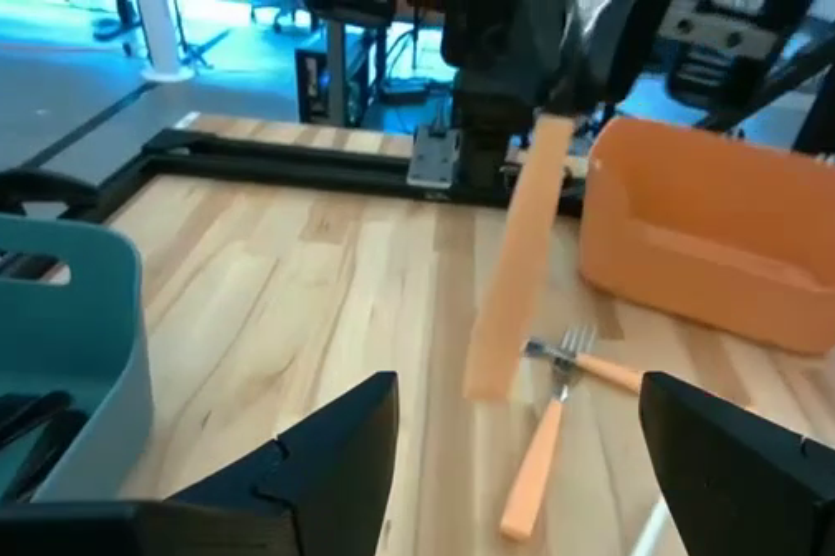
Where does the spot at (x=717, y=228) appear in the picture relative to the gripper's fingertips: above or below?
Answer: Above
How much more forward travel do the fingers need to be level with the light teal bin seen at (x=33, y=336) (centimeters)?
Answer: 19.9 cm
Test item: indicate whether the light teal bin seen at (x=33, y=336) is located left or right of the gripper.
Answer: Left
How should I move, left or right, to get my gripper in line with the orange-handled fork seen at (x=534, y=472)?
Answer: Right
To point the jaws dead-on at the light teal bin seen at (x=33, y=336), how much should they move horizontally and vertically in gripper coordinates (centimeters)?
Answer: Left by 27.8 cm, then down by 7.4 cm
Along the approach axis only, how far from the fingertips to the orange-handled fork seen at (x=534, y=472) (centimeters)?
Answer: 18.1 cm
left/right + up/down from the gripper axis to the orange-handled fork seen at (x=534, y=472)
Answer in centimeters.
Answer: Right by 2.9 cm, then down by 15.8 cm
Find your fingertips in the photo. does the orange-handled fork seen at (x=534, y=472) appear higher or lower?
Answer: Lower
